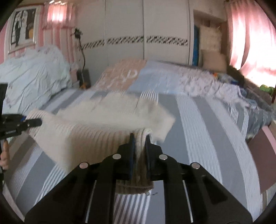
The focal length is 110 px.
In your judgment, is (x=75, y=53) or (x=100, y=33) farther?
(x=75, y=53)

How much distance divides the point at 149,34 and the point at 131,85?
1.606 meters

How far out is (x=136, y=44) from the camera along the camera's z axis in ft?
6.734

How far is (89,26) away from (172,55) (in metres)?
2.205

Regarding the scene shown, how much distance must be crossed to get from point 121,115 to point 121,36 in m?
2.397

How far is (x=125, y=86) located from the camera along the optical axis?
1.109 metres

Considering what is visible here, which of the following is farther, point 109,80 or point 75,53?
point 75,53

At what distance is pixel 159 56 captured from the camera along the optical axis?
207.6 cm

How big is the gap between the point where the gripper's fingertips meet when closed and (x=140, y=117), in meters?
0.212

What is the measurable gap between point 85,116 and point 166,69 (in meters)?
1.364

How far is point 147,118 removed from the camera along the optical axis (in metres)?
0.330

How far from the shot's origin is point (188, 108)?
41.8 cm

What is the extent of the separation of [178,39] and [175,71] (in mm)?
982

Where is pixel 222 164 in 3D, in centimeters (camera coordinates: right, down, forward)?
(22.8, 14.6, 19.2)

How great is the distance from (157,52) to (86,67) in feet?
6.257

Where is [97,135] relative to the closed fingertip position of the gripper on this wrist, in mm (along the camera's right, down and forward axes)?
(-58, -1, 11)

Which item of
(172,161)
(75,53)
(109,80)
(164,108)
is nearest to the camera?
(172,161)

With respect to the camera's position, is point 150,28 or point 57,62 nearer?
point 57,62

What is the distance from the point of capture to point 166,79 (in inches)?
41.84

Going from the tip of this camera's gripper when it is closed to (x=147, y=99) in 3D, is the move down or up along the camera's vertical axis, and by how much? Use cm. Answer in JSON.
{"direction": "up", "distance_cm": 8.0}

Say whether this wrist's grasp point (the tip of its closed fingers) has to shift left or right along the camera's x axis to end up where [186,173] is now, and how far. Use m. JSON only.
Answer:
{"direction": "right", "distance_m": 0.033}

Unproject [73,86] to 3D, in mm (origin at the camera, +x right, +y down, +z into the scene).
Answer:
(-1526, -566, 2113)

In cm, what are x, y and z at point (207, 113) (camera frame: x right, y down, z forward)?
(29.7, 1.2, 38.5)

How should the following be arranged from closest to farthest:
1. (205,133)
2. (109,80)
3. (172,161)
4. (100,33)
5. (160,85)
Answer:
1. (172,161)
2. (205,133)
3. (160,85)
4. (109,80)
5. (100,33)

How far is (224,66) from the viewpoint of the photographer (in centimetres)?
156.0

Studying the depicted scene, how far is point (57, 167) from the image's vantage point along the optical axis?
0.619ft

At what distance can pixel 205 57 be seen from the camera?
176.2 cm
